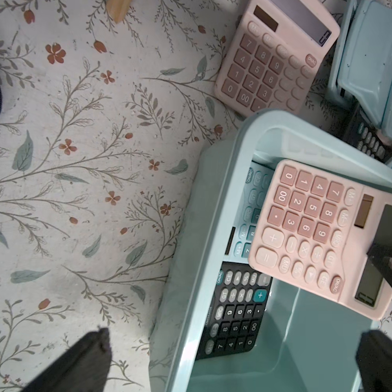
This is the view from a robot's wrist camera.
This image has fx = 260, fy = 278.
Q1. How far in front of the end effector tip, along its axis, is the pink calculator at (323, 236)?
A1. 0.160 m

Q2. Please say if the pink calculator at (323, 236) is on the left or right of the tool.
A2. Right

